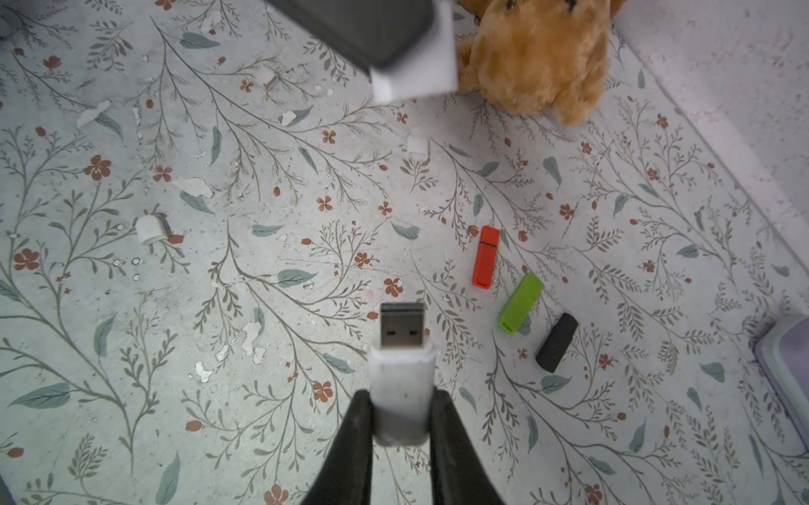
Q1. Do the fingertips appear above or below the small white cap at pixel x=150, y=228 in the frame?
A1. below

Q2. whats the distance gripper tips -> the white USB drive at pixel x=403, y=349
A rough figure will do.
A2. 1 in

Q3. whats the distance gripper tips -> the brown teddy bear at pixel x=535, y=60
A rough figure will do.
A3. 11 in

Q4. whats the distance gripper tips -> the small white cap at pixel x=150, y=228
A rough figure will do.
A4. 9 in

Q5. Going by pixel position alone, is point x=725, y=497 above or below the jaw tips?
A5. below

